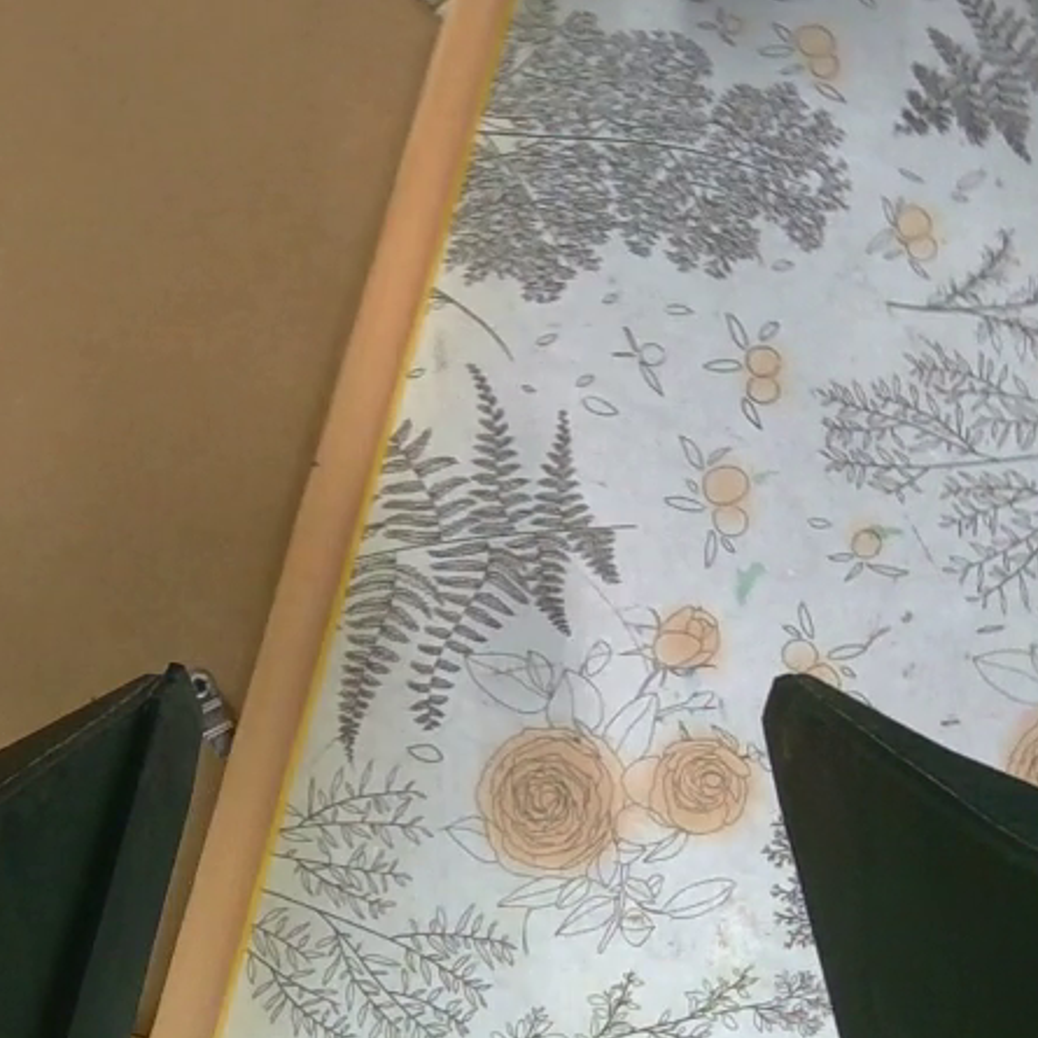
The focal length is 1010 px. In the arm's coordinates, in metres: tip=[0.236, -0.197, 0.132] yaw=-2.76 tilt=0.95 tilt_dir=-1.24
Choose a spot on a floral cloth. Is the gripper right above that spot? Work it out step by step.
Floral cloth: pixel (945, 355)
Where the gripper would land: (455, 661)
Error right in the image ≈ 0.139 m
Error up in the image ≈ 0.085 m
Image right, in the arm's axes = (cos(yaw), sin(yaw)) = (cos(-2.76), sin(-2.76)) = (-0.928, -0.372)
Image up, in the arm's axes = (-sin(yaw), cos(yaw)) = (0.372, -0.928)
Move = error right · image right + error up · image up = 0.139 · (-0.928, -0.372) + 0.085 · (0.372, -0.928) = (-0.097, -0.131) m
Target = tip + move = (0.236, -0.197) + (-0.097, -0.131) = (0.139, -0.328) m
Distance to move = √((-0.097)² + (-0.131)²) = 0.163 m
Lined up (within 0.02 m)? 0.163 ≥ 0.02, so no
